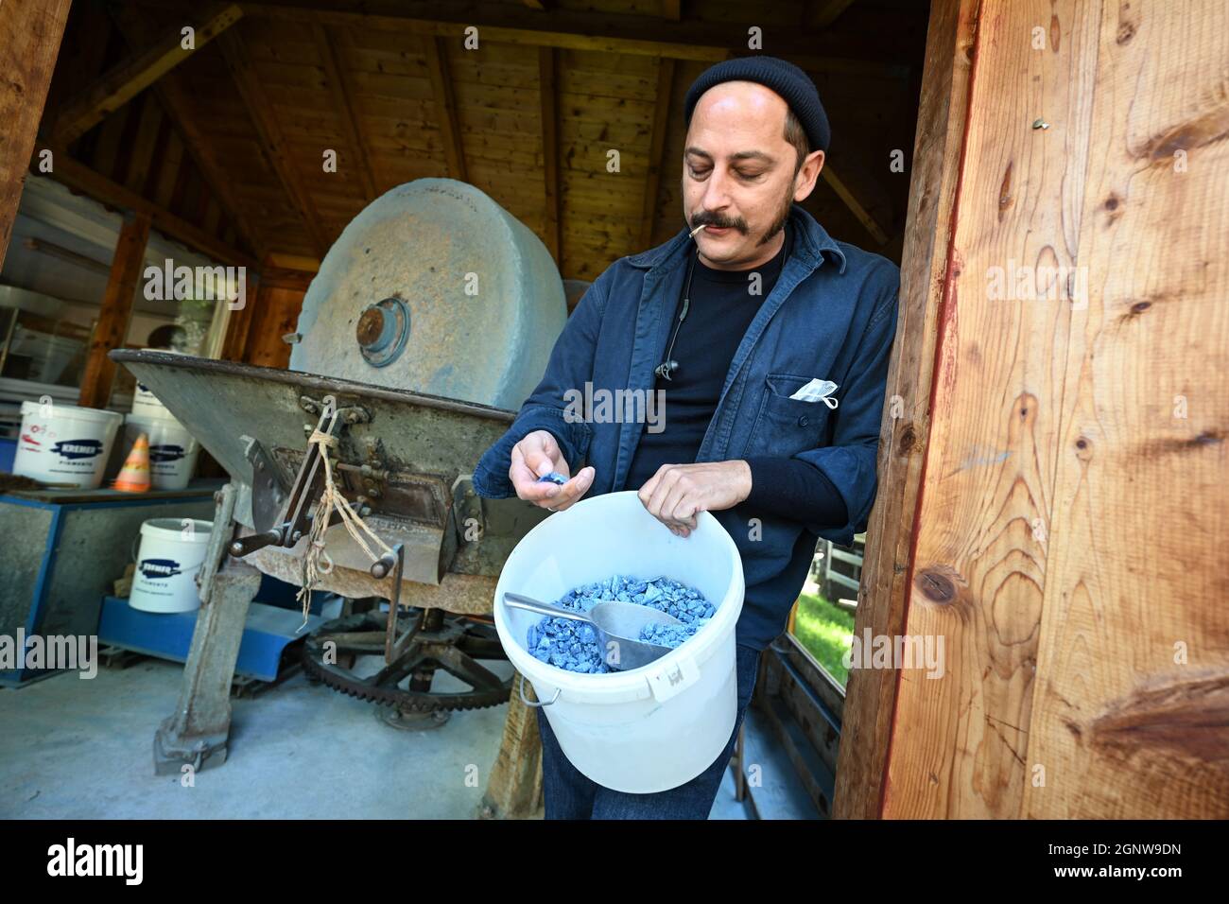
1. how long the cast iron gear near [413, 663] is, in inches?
25.0 in
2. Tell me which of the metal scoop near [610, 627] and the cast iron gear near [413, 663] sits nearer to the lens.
the metal scoop
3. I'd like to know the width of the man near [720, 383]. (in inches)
18.2 in
